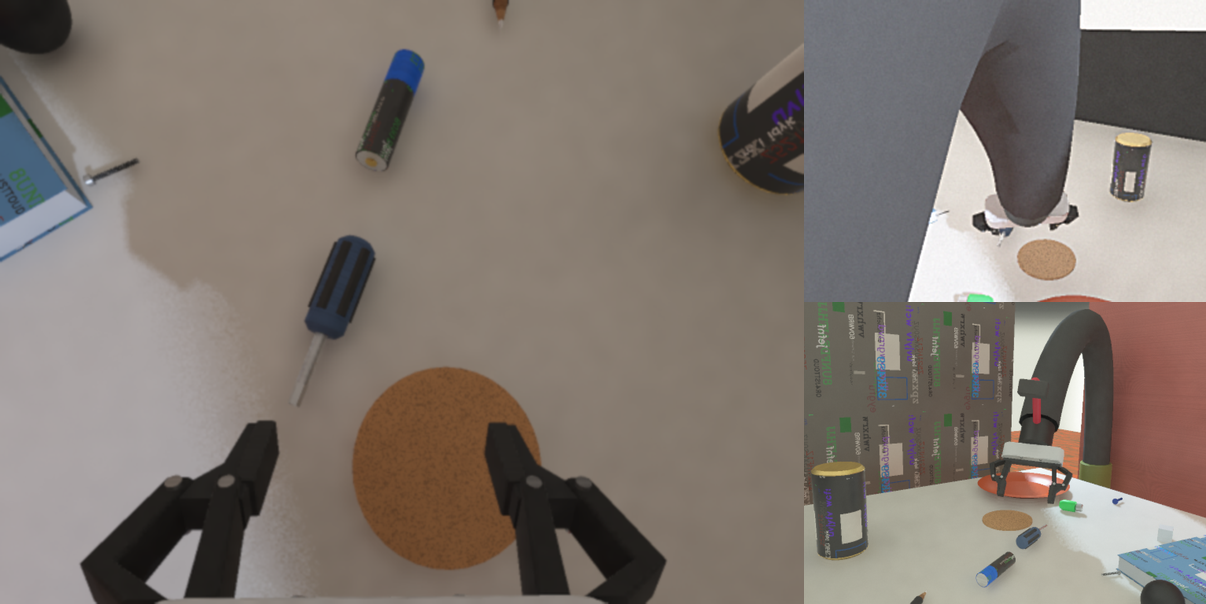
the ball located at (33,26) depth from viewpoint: 21cm
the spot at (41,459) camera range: 19cm
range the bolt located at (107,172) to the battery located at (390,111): 15cm
